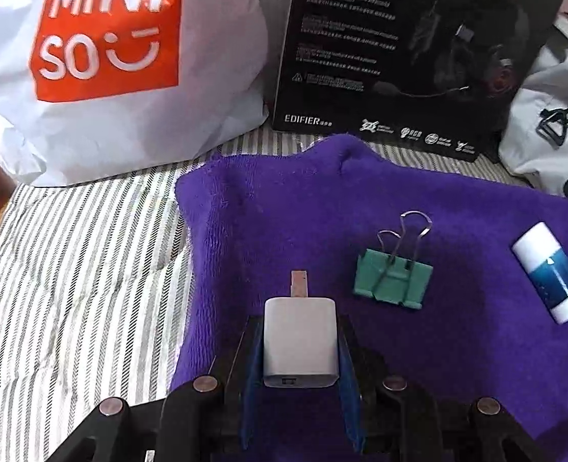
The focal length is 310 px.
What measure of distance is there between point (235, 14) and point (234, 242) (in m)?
0.13

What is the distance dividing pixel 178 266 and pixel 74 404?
0.337ft

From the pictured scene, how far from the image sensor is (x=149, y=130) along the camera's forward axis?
0.17 meters

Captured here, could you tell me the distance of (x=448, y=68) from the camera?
198 mm

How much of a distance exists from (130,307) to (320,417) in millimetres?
117

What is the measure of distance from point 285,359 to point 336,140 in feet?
0.48

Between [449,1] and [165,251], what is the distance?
25.6cm

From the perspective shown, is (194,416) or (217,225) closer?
(194,416)

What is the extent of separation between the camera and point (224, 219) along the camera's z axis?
0.16 metres

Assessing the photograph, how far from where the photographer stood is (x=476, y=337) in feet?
0.53

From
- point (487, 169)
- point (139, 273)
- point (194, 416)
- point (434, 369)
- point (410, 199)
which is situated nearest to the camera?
point (194, 416)

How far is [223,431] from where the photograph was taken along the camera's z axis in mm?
62

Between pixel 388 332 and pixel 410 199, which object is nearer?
pixel 388 332

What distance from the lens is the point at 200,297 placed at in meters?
0.13

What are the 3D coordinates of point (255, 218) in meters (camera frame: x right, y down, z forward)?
(-0.016, -0.007, 0.176)

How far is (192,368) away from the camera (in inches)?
4.36

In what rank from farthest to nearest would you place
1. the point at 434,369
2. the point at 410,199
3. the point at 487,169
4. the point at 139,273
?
the point at 487,169 → the point at 410,199 → the point at 139,273 → the point at 434,369

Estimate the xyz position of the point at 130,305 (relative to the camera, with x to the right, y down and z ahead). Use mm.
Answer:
(-87, 41, 158)

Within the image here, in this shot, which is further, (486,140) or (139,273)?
(486,140)

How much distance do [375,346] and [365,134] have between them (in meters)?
0.18

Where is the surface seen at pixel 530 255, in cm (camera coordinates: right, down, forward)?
(18.2, 1.6, 17.9)

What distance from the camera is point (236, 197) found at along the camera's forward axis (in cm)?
17.1

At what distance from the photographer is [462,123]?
0.787ft
